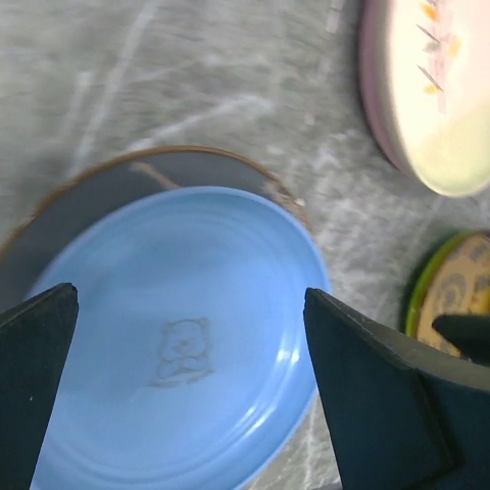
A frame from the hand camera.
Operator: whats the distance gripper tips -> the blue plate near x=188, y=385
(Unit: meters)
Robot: 0.121 meters
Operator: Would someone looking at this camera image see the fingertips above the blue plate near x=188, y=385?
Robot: yes
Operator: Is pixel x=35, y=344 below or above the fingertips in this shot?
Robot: below
